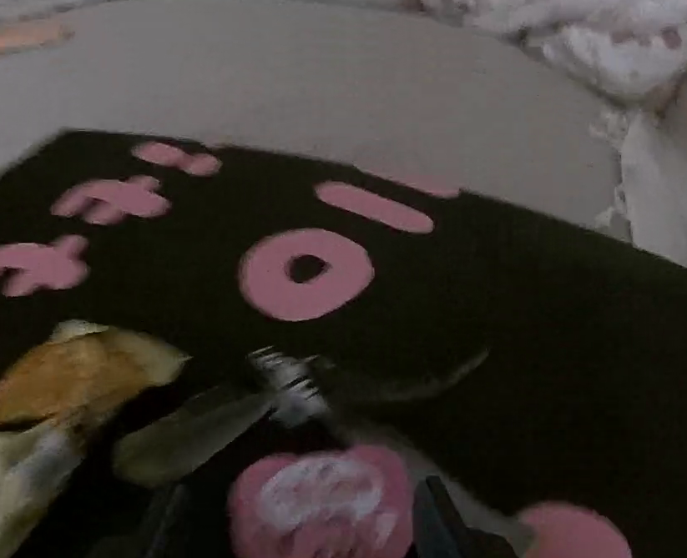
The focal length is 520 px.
Need depth of pixel x=304, y=540 from the camera.
1. 12.6 cm
2. 5.8 cm
3. 2.7 cm
4. 1.3 cm
Answer: 1. 12.6 cm
Need depth of pixel x=437, y=198 from the camera.
1. 7.4 cm
2. 27.1 cm
3. 51.6 cm
4. 14.2 cm
Answer: 2. 27.1 cm
Need depth of pixel x=426, y=386 from the camera.
1. 18.2 cm
2. 10.6 cm
Answer: 1. 18.2 cm
Need depth of pixel x=232, y=343 from the camera.
1. 9.5 cm
2. 19.6 cm
3. 2.3 cm
4. 4.6 cm
Answer: 2. 19.6 cm
Need depth of pixel x=84, y=77 from the camera.
1. 35.3 cm
2. 51.0 cm
3. 73.8 cm
Answer: 2. 51.0 cm
Need depth of pixel x=230, y=123 from the camera.
1. 40.8 cm
2. 86.0 cm
3. 181.2 cm
4. 19.4 cm
Answer: 1. 40.8 cm
